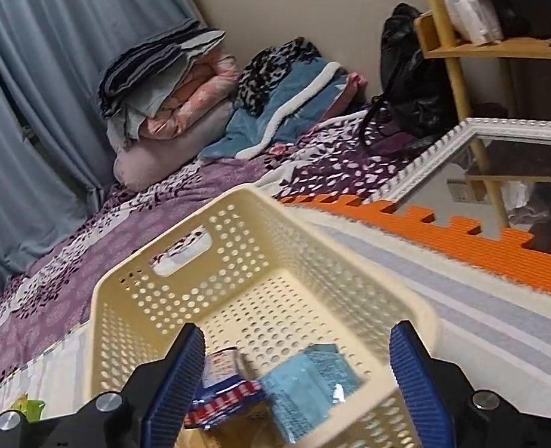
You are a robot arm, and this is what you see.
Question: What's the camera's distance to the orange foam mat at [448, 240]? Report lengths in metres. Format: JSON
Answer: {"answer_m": 0.323}

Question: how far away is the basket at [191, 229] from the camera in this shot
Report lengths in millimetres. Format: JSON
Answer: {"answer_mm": 371}

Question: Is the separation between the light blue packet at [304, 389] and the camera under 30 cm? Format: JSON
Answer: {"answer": true}

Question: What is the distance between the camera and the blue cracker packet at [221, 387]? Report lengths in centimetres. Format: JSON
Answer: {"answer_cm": 21.9}

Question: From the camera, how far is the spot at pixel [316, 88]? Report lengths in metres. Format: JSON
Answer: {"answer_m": 1.174}

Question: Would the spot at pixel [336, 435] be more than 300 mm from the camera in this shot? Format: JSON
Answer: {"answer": false}

